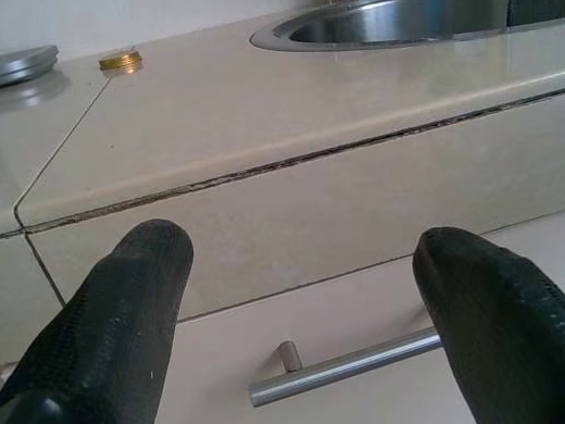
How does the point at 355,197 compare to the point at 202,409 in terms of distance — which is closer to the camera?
the point at 355,197

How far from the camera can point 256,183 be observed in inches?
8.10

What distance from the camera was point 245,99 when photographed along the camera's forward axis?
282 mm

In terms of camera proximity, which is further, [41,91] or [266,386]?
[41,91]

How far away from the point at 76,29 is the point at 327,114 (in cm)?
59.8

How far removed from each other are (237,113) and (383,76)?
9.3 centimetres

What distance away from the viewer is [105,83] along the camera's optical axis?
0.431m

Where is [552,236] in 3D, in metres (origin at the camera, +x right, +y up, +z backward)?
(0.162, -0.015, -0.269)

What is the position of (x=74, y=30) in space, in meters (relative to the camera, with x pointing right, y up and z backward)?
(-0.320, 0.278, -0.661)

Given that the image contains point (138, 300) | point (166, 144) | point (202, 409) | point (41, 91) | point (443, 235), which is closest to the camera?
point (138, 300)

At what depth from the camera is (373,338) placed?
277 mm

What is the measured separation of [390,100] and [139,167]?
0.131 m

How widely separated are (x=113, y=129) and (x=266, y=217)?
0.424 feet

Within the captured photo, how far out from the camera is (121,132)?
0.268 meters

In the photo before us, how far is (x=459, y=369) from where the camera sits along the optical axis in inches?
3.42

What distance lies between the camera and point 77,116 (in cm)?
33.0

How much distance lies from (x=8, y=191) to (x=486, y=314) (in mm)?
220

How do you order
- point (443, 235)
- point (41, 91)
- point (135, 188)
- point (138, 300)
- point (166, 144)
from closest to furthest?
point (138, 300) → point (443, 235) → point (135, 188) → point (166, 144) → point (41, 91)

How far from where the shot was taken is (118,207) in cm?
19.9

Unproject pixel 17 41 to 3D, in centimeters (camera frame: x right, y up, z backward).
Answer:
(-40.1, 25.8, -65.0)

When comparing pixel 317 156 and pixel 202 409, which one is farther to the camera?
pixel 202 409

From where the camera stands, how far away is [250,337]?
255mm

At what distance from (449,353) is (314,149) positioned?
131 millimetres
